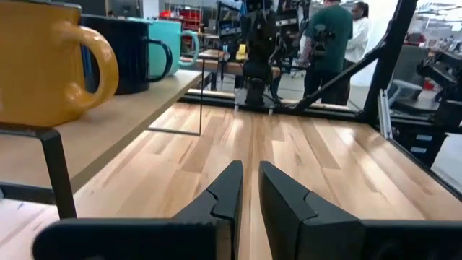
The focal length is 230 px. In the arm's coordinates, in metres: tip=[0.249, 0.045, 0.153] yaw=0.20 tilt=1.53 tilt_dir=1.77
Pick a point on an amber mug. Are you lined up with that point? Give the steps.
Amber mug: pixel (45, 100)
Spot straight below the gripper: below the image
Error right in the image ≈ -0.163 m
Error up in the image ≈ 0.088 m
Image right, in the arm's axes = (cos(yaw), sin(yaw)) = (cos(0.20), sin(0.20)) = (0.980, 0.199)
Image up, in the arm's axes = (-sin(yaw), cos(yaw)) = (-0.199, 0.980)
Move = error right × image right + error up × image up = -0.163 × (0.980, 0.199) + 0.088 × (-0.199, 0.980) = (-0.177, 0.054) m
Target = tip + move = (0.249, 0.045) + (-0.177, 0.054) = (0.072, 0.099) m
Distance to move = √((-0.177)² + 0.054²) = 0.185 m
Lined up (within 0.02 m)? 0.185 ≥ 0.02, so no
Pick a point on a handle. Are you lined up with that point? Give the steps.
Handle: pixel (84, 100)
Spot straight below the gripper: below the image
Error right in the image ≈ -0.140 m
Error up in the image ≈ 0.102 m
Image right, in the arm's axes = (cos(yaw), sin(yaw)) = (cos(0.20), sin(0.20)) = (0.980, 0.199)
Image up, in the arm's axes = (-sin(yaw), cos(yaw)) = (-0.199, 0.980)
Move = error right × image right + error up × image up = -0.140 × (0.980, 0.199) + 0.102 × (-0.199, 0.980) = (-0.157, 0.072) m
Target = tip + move = (0.249, 0.045) + (-0.157, 0.072) = (0.092, 0.117) m
Distance to move = √((-0.157)² + 0.072²) = 0.173 m
Lined up (within 0.02 m)? 0.173 ≥ 0.02, so no
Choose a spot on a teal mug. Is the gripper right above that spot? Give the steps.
Teal mug: pixel (166, 32)
Spot straight below the gripper: below the image
Error right in the image ≈ -0.129 m
Error up in the image ≈ 0.330 m
Image right, in the arm's axes = (cos(yaw), sin(yaw)) = (cos(0.20), sin(0.20)) = (0.980, 0.199)
Image up, in the arm's axes = (-sin(yaw), cos(yaw)) = (-0.199, 0.980)
Move = error right × image right + error up × image up = -0.129 × (0.980, 0.199) + 0.330 × (-0.199, 0.980) = (-0.192, 0.298) m
Target = tip + move = (0.249, 0.045) + (-0.192, 0.298) = (0.057, 0.343) m
Distance to move = √((-0.192)² + 0.298²) = 0.354 m
Lined up (within 0.02 m)? 0.354 ≥ 0.02, so no
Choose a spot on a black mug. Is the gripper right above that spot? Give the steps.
Black mug: pixel (124, 32)
Spot straight below the gripper: below the image
Error right in the image ≈ -0.144 m
Error up in the image ≈ 0.203 m
Image right, in the arm's axes = (cos(yaw), sin(yaw)) = (cos(0.20), sin(0.20)) = (0.980, 0.199)
Image up, in the arm's axes = (-sin(yaw), cos(yaw)) = (-0.199, 0.980)
Move = error right × image right + error up × image up = -0.144 × (0.980, 0.199) + 0.203 × (-0.199, 0.980) = (-0.182, 0.170) m
Target = tip + move = (0.249, 0.045) + (-0.182, 0.170) = (0.067, 0.215) m
Distance to move = √((-0.182)² + 0.170²) = 0.249 m
Lined up (within 0.02 m)? 0.249 ≥ 0.02, so no
